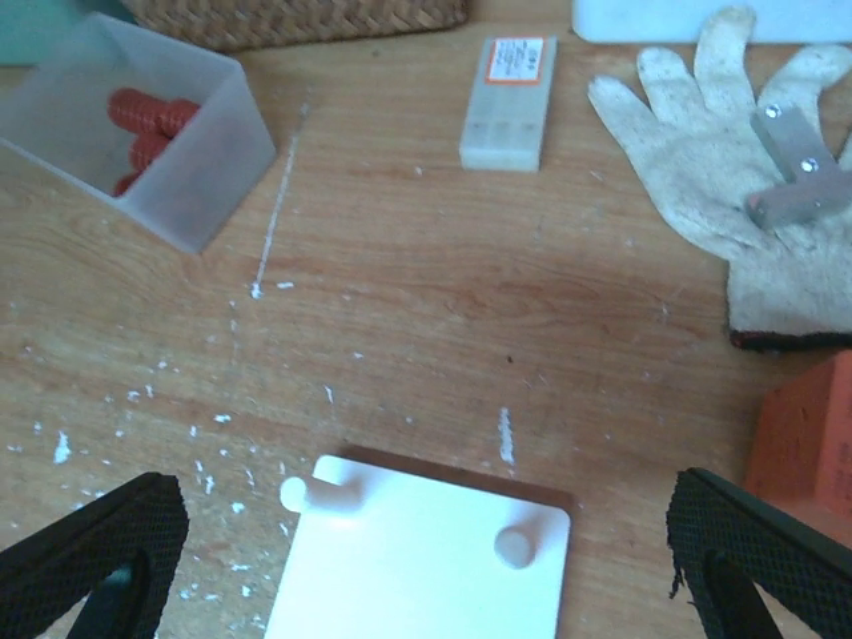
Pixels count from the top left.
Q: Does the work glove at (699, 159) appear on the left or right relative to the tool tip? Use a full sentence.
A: To center on the work glove at (699, 159), the arm must translate right.
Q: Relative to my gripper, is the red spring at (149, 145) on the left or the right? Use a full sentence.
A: To center on the red spring at (149, 145), the arm must translate left.
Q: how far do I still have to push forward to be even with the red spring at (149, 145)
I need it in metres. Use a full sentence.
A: In the gripper's forward direction, the gap from the tips to the red spring at (149, 145) measures 0.281 metres.
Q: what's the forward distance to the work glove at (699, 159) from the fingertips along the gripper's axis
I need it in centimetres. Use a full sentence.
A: The gripper's remaining advance to be level with the work glove at (699, 159) is 23.1 centimetres.
